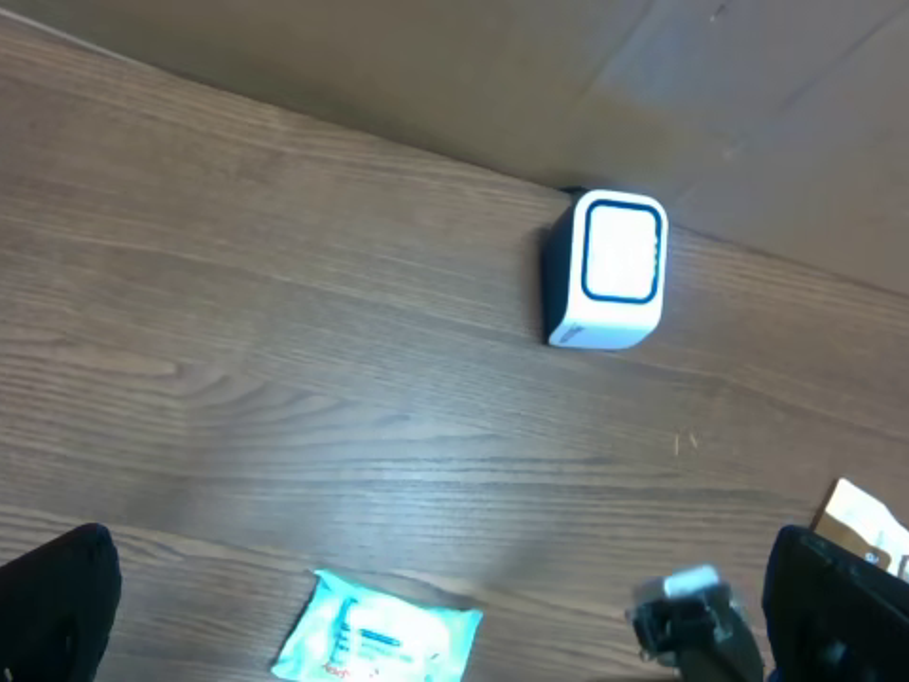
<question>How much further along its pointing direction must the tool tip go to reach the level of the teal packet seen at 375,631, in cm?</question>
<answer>24.3 centimeters</answer>
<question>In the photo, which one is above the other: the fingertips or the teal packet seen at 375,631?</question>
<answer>the fingertips</answer>
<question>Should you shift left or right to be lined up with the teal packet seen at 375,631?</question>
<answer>left</answer>
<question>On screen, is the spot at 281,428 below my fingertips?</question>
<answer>no</answer>
